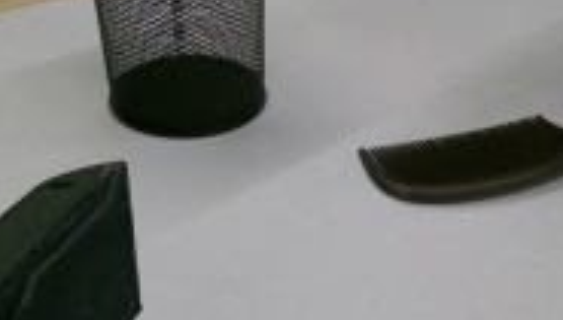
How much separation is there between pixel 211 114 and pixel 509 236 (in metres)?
0.15

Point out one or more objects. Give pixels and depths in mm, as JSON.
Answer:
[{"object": "comb", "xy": [497, 153], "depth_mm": 319}, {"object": "cup", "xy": [174, 4], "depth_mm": 301}]

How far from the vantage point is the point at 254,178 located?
1.027 ft

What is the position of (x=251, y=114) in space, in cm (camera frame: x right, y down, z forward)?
(-1.5, -2.3, 35.1)

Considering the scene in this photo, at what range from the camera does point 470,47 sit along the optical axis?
439mm

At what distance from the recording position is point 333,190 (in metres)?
0.30

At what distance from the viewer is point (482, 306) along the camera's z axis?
0.801 feet

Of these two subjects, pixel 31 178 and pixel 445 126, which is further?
pixel 445 126

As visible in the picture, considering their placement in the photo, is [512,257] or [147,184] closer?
[512,257]

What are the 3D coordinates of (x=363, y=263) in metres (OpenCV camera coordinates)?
(0.034, 0.042, 0.264)

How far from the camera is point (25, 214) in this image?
0.290ft

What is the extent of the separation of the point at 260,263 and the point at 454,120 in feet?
0.51

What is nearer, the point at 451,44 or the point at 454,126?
the point at 454,126

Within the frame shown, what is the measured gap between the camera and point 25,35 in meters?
0.44

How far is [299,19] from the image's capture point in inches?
18.46

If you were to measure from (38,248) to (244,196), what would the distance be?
22.1 cm

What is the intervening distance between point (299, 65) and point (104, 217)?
0.32 metres

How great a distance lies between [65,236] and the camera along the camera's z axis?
0.282 ft
